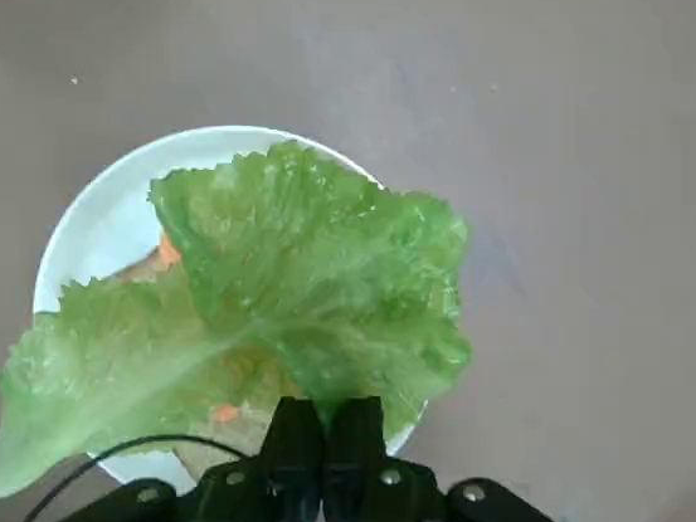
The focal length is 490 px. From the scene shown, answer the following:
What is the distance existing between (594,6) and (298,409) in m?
0.229

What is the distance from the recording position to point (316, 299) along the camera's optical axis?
5.65 inches

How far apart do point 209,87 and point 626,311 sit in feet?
0.770

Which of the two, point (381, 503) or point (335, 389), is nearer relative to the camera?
point (381, 503)

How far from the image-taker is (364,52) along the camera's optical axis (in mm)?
229

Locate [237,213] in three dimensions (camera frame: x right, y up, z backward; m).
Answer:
(-0.033, 0.014, -0.149)

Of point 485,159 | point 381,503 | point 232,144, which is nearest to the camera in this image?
point 381,503

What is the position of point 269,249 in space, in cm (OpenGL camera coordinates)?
(-2.3, 0.3, -14.6)

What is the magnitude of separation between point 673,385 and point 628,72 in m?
0.164

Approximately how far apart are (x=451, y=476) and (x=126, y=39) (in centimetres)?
26.8

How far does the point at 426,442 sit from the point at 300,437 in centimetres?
15.2

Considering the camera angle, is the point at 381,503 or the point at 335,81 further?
the point at 335,81

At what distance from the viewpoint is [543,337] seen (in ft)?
0.809

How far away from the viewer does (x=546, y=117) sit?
0.234 m

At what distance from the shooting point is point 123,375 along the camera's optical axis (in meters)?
0.147

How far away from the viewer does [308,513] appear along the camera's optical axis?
0.110 metres

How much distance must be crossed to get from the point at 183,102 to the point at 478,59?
0.141m

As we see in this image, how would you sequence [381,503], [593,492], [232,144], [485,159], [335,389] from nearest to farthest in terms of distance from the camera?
[381,503] < [335,389] < [232,144] < [485,159] < [593,492]

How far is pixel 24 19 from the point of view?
0.736 ft

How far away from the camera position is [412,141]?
234 millimetres

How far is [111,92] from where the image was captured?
0.229 m

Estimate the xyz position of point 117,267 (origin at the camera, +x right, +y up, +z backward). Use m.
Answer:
(-0.106, -0.003, -0.227)

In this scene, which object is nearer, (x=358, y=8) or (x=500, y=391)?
(x=358, y=8)
